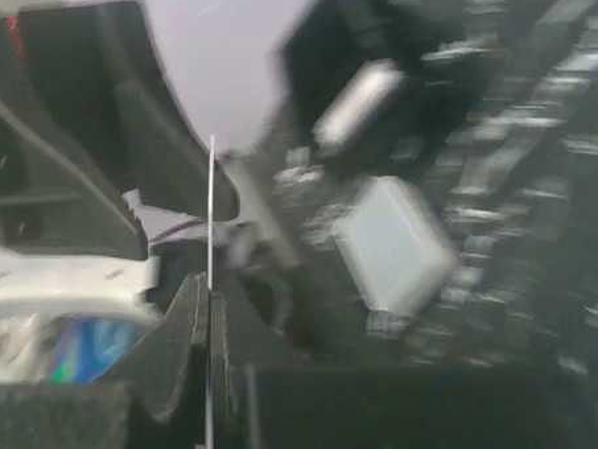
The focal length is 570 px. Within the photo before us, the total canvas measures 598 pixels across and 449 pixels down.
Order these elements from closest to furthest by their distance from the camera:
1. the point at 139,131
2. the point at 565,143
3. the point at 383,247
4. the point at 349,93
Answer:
the point at 139,131, the point at 565,143, the point at 383,247, the point at 349,93

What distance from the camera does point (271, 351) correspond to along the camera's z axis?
89 mm

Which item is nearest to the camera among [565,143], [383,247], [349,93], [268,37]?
[565,143]

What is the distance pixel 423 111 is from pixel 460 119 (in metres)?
0.043

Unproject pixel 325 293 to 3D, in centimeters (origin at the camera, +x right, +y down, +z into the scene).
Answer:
(2.2, 6.2, 52.7)

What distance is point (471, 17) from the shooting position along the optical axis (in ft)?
1.532

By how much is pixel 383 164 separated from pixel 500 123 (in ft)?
0.377

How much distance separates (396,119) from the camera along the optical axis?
0.510 meters

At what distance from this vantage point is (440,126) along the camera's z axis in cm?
46.5

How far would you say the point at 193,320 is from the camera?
105 mm

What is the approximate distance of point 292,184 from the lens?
2.043 feet

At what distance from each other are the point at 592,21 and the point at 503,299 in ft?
0.600

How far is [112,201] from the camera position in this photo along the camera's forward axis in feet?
0.631

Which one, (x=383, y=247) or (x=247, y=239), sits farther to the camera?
(x=247, y=239)

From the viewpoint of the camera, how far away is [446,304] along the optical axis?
0.417 meters

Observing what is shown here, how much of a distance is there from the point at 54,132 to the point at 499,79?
33.2 centimetres

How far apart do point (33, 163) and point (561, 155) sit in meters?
0.312

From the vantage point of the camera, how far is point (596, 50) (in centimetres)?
37.5

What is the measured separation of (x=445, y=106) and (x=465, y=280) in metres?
0.143

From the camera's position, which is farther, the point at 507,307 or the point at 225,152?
the point at 225,152

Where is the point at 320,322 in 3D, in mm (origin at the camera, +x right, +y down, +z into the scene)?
(17, 88, 523)

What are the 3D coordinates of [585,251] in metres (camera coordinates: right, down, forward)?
(0.160, 0.015, 0.348)

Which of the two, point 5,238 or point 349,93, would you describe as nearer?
point 5,238
